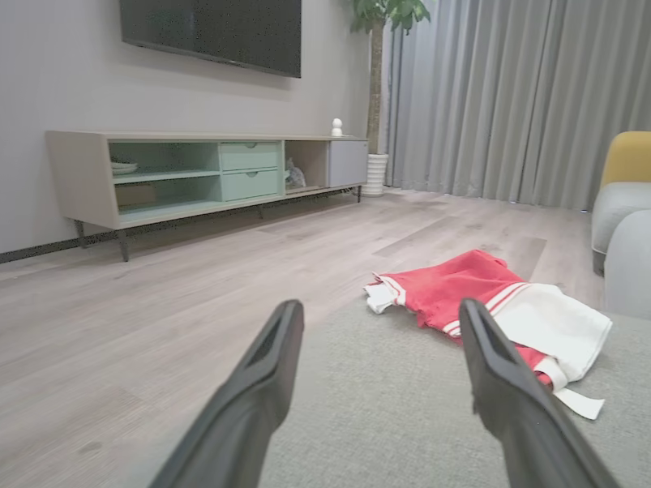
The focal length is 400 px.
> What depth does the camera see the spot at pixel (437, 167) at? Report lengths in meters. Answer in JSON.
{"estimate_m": 3.86}
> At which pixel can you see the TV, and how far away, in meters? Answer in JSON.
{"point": [207, 19], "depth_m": 2.17}
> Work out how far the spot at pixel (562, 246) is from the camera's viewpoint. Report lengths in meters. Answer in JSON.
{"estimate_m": 2.08}
